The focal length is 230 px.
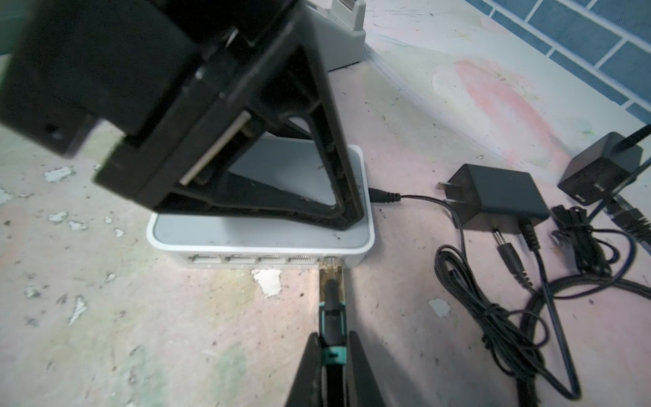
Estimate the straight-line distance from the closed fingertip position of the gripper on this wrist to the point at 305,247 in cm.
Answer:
3.9

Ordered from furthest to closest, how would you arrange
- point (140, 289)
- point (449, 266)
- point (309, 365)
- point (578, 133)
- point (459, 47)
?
point (459, 47), point (578, 133), point (449, 266), point (140, 289), point (309, 365)

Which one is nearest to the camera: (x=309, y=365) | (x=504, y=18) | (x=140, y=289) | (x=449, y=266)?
(x=309, y=365)

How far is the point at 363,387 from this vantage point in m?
0.066

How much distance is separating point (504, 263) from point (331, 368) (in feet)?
0.433

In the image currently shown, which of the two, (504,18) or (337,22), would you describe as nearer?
(337,22)

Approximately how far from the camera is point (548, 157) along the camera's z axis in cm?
21.7

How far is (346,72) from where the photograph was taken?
0.750ft

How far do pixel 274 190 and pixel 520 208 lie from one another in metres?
0.147

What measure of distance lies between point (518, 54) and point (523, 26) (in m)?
0.110

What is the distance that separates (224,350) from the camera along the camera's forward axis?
0.101 m

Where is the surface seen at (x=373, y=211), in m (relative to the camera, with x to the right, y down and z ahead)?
(0.028, -0.001, 0.151)

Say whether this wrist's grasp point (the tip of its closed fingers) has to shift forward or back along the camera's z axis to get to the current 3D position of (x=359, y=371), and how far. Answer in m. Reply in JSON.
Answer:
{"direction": "back", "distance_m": 0.022}

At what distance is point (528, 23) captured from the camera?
379 millimetres

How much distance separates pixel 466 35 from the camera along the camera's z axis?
0.333 metres

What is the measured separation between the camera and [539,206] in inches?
5.66

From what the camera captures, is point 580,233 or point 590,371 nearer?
point 590,371

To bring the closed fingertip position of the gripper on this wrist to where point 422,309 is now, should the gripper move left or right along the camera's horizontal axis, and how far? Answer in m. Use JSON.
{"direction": "right", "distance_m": 0.051}

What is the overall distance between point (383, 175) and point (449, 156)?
6.7cm

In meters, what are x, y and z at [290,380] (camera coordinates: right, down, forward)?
(-0.018, 0.068, 0.100)

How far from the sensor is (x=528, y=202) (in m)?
0.143

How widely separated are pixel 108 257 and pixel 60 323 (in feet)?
0.093

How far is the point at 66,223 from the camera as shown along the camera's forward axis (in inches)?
4.58

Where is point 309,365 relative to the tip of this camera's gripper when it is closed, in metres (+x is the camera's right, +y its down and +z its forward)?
(-0.006, -0.004, -0.020)

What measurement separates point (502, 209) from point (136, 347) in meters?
0.199

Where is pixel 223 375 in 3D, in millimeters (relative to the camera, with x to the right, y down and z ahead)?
(-46, 65, 97)

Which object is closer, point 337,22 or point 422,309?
point 422,309
